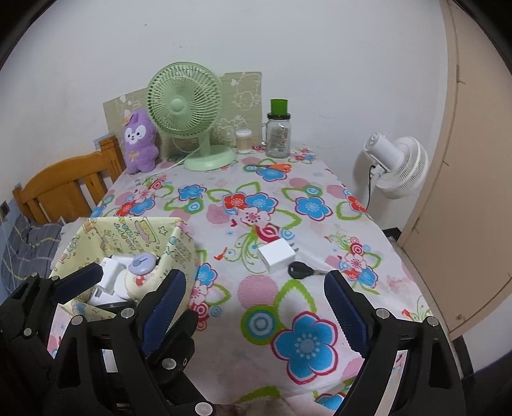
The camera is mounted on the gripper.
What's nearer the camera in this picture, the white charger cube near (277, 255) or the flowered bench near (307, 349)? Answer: The flowered bench.
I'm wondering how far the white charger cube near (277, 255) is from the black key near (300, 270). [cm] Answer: About 4.4 cm.
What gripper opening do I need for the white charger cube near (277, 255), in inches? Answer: About 1.9 in.
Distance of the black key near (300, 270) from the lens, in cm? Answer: About 28.5 cm.
